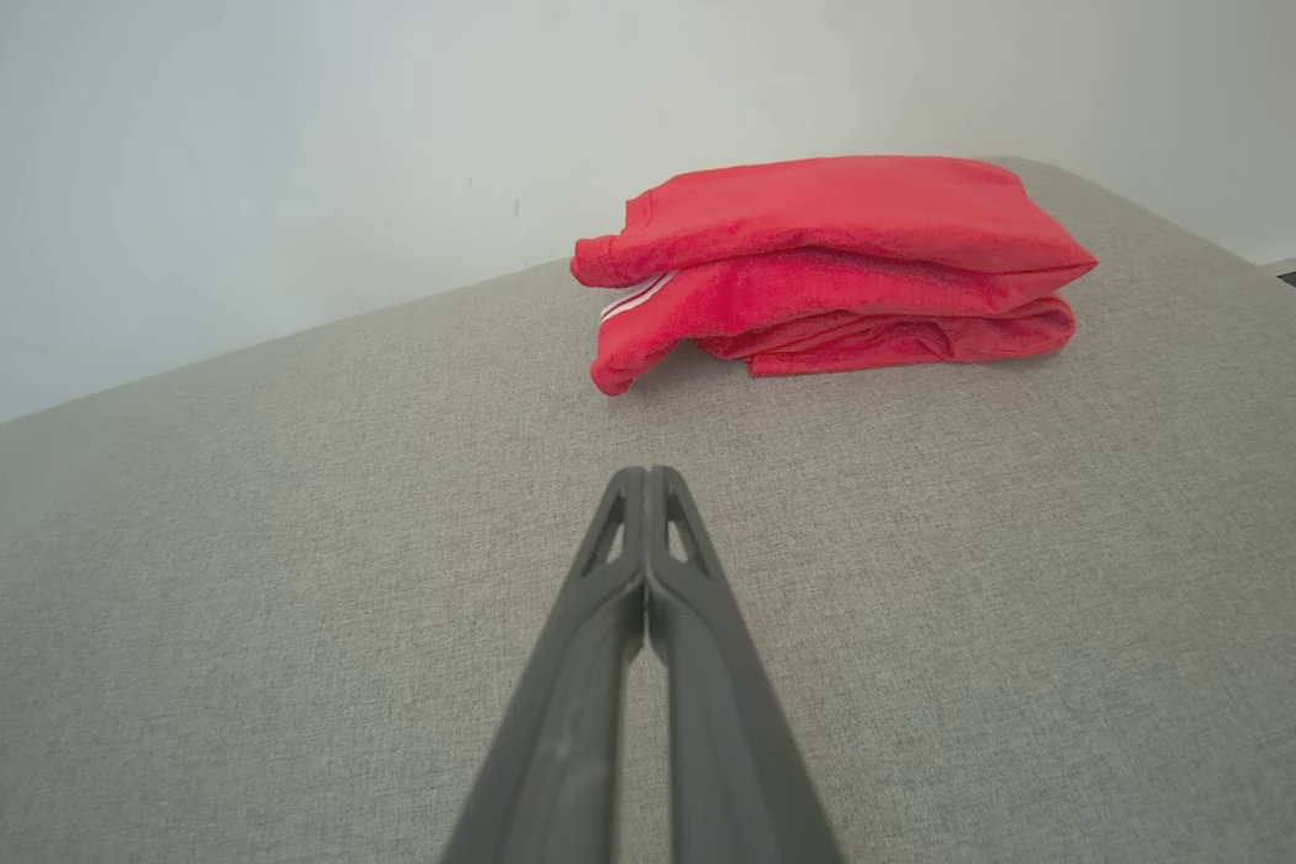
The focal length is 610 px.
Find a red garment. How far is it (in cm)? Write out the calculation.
Location: (932, 271)
Endpoints: (614, 286), (1075, 243)
Apparent size = sqrt((1075 - 614)**2 + (286 - 243)**2) = 463 px
Physical size ~ 18.9 cm
Distance = focal length * physical size / apparent size = 610 * 18.9 / 463 = 24.9 cm
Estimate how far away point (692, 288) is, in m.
0.255
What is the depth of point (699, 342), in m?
0.297
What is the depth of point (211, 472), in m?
0.314
